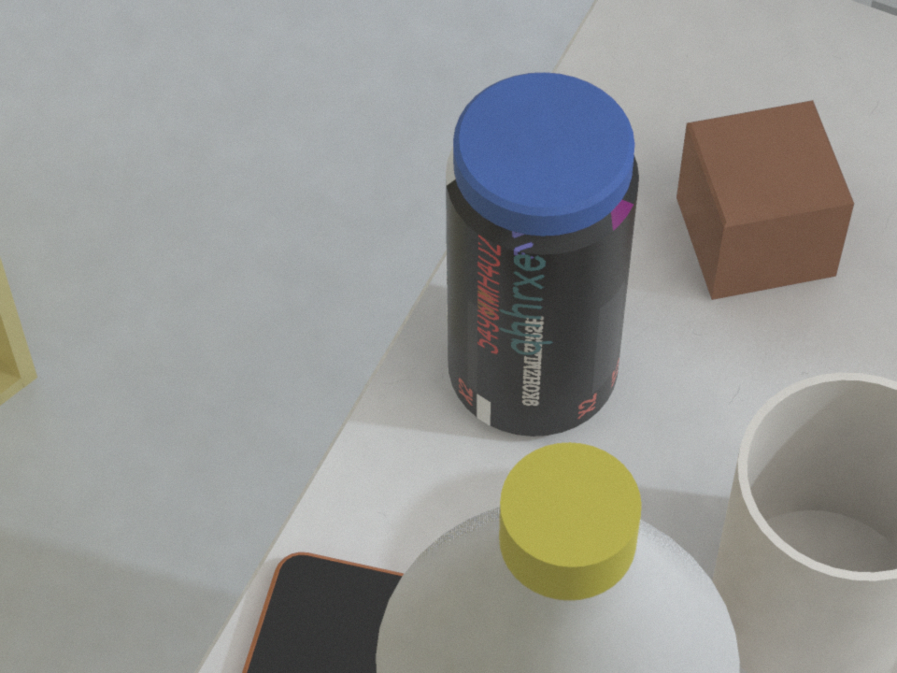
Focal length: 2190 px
Q: How far back from the lens is the point at (509, 114)?
A. 6127 mm B. 3021 mm C. 734 mm D. 1489 mm
A: C. 734 mm
Q: Along the viewing direction, how far away is the jar near (538, 251)?
A. 727 mm B. 5781 mm C. 1451 mm D. 2897 mm
A: A. 727 mm
Q: I want to know how far the cube near (763, 199) is from the camera.
A. 1554 mm B. 2908 mm C. 444 mm D. 831 mm
A: D. 831 mm
Q: What's the depth of the point at (668, 129) in this frame?
A. 915 mm B. 1552 mm
A: A. 915 mm
Q: Check which of the point at (230, 436) and the point at (425, 536) is farther from the camera.
A. the point at (230, 436) B. the point at (425, 536)
A: A. the point at (230, 436)
Q: How far are the jar near (538, 251) and the point at (425, 536) from each other?
A. 138 mm B. 86 mm
A: A. 138 mm
Q: Pick the nearer of the point at (89, 346) and the point at (604, 186).
A. the point at (89, 346) B. the point at (604, 186)
A: B. the point at (604, 186)
